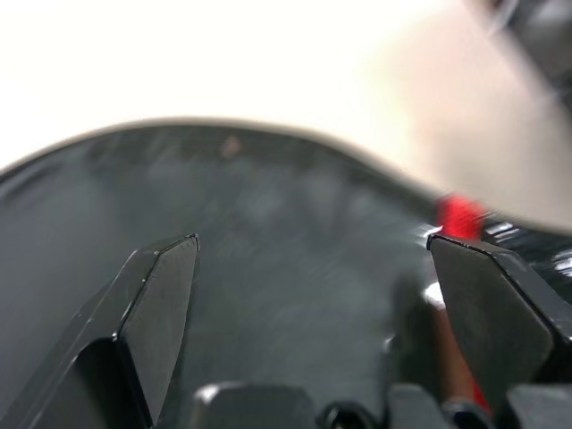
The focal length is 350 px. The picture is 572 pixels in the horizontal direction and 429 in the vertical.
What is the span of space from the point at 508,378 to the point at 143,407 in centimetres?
7.0

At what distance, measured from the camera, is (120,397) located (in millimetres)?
62

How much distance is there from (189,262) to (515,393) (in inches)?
2.98

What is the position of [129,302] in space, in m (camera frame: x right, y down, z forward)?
(-0.028, 0.016, 0.064)

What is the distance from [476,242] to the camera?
0.09 metres

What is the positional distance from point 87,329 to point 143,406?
0.061ft

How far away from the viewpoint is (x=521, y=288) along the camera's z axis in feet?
0.22

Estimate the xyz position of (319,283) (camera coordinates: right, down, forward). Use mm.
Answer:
(12, 23, 119)

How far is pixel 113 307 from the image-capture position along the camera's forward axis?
63mm

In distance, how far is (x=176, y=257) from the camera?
0.09 metres

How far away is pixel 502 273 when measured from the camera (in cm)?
7.1

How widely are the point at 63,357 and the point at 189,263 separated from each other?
0.141 ft

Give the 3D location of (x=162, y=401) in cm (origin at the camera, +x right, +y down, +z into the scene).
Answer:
(-2.5, 3.8, 7.1)

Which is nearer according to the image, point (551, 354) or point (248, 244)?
point (551, 354)

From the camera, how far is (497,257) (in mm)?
75

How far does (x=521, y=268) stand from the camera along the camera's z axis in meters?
0.07

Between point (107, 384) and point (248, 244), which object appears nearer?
point (107, 384)

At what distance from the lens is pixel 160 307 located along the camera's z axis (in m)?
0.07

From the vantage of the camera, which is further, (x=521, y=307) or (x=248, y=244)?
(x=248, y=244)

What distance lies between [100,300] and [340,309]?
7.3 centimetres

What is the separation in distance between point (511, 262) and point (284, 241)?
7.4cm
